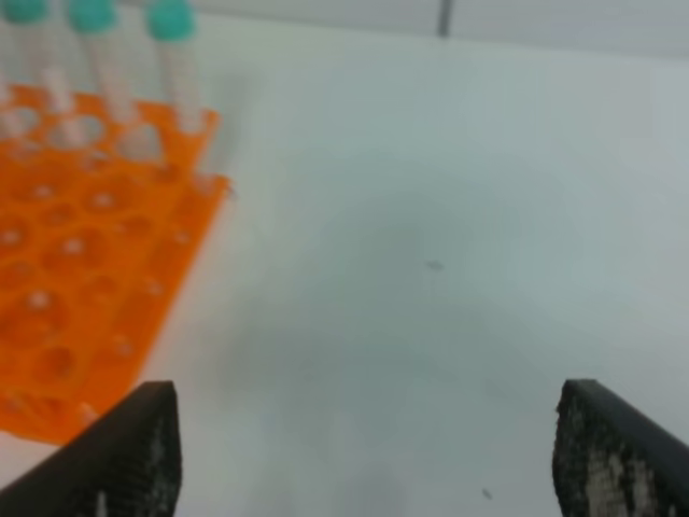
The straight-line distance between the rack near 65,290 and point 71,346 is 0.029 m.
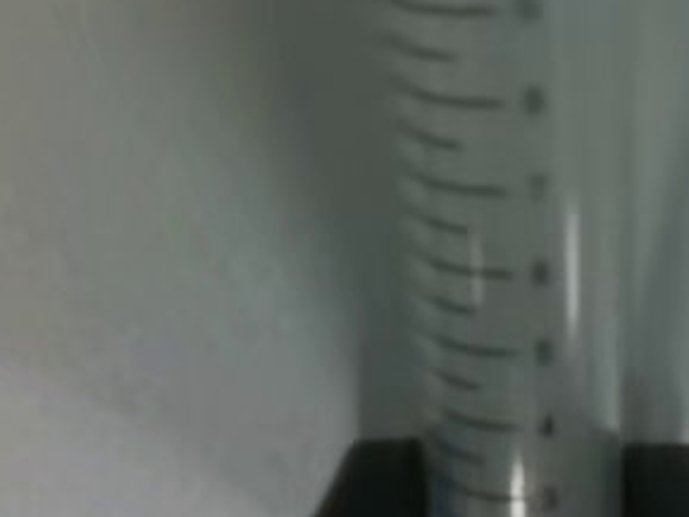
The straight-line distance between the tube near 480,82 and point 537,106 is 0.005 m.
